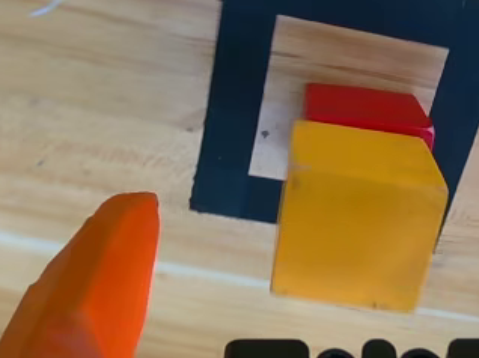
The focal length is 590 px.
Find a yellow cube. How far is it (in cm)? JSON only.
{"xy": [363, 199], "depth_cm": 14.8}
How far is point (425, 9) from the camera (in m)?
0.21
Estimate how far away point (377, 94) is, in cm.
21.3
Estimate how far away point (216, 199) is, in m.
0.24
